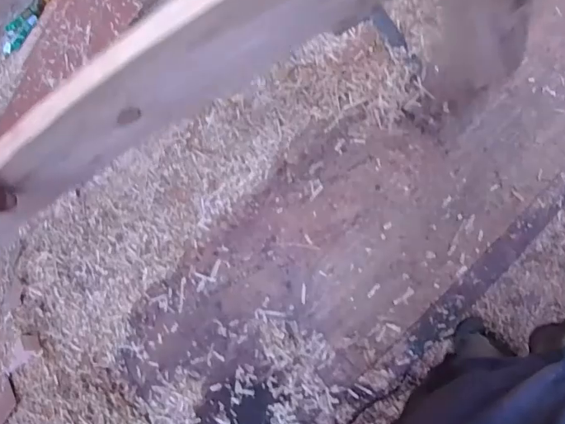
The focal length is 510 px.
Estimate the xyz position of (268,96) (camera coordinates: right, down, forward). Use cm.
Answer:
(-2.7, -20.3, 88.7)

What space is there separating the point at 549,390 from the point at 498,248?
73.1cm

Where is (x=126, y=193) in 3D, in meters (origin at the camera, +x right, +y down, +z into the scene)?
(-0.319, -0.032, 0.996)

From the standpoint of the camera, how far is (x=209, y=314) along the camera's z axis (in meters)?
0.878

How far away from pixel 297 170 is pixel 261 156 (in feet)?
0.254

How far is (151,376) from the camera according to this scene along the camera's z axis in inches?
35.80

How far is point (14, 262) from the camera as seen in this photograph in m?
0.980

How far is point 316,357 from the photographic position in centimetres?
80.1

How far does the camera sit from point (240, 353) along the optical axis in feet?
2.779

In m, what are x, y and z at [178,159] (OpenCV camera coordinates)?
(-0.202, -0.096, 0.955)

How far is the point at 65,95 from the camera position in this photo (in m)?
0.386

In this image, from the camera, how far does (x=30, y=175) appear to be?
46.4 cm

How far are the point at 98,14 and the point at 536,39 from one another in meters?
0.812

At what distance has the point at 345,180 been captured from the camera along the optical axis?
2.704 ft

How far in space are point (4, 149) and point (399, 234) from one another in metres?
0.580

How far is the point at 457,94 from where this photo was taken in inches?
30.39
